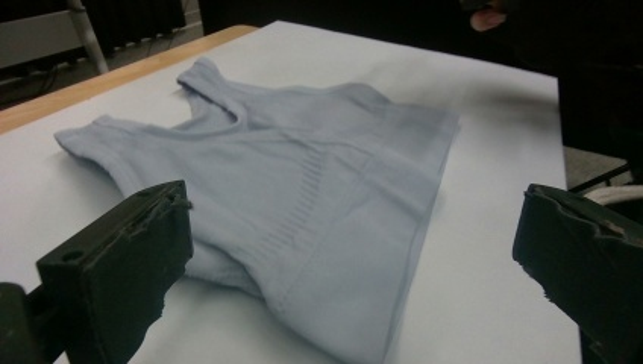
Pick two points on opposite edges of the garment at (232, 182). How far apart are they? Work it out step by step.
Physical size ≈ 31.1 cm
Edge pixels: (72, 129), (421, 245)
Size in the image = √((421 − 72)² + (245 − 129)²) = 368 px
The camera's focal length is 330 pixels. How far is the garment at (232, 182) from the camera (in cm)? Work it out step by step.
Depth = focal length × physical size / size in the image = 330 × 31.1 / 368 = 27.9 cm
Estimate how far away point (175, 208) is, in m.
0.077
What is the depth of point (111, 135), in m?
0.268
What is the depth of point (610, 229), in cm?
6.4
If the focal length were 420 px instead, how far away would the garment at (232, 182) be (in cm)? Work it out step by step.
Depth = focal length × physical size / size in the image = 420 × 31.1 / 368 = 35.5 cm
